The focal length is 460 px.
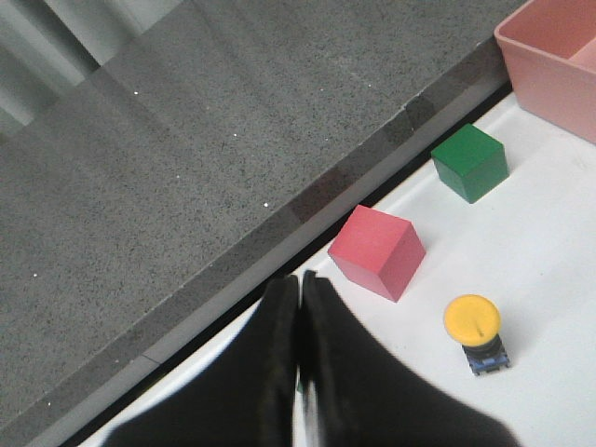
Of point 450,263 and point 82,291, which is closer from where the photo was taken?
point 450,263

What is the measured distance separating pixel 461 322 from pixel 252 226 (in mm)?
213

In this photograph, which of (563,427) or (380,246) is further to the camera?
(380,246)

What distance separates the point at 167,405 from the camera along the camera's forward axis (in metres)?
0.063

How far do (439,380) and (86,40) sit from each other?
2.843 ft

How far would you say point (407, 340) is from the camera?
417mm

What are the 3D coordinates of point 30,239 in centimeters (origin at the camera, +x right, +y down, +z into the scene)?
(-37.5, 5.2, 64.3)

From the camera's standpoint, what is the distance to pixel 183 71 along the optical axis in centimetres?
74.3

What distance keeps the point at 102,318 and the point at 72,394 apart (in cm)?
7.8

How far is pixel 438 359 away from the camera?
39.5 cm

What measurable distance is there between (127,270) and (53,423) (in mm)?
168

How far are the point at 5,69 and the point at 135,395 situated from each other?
0.707 meters

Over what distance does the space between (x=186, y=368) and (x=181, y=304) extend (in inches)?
3.68

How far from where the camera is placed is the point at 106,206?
602mm

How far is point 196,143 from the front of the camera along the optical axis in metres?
0.594

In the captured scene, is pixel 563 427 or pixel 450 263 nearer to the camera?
pixel 563 427

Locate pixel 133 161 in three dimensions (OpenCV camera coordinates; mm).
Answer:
(-231, -58, 641)

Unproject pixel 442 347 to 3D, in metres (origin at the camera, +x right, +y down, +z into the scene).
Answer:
(0.125, 0.126, 0.399)

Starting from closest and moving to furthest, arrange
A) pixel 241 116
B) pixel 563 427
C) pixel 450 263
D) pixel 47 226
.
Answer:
pixel 563 427 → pixel 450 263 → pixel 241 116 → pixel 47 226

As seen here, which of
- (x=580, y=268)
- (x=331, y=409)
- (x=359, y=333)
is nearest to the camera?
(x=331, y=409)

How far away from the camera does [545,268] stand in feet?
1.306

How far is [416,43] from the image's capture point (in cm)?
50.4

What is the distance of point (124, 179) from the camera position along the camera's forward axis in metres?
0.625
